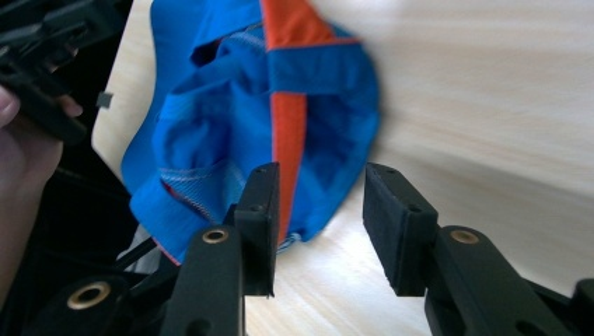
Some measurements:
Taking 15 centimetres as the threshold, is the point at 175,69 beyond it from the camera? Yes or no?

yes

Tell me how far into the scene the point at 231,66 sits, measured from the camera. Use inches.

6.9 inches

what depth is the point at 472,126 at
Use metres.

0.125 metres

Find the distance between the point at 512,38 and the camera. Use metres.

0.121 metres

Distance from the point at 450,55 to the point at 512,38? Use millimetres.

23 millimetres

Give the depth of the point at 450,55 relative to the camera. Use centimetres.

13.5 centimetres

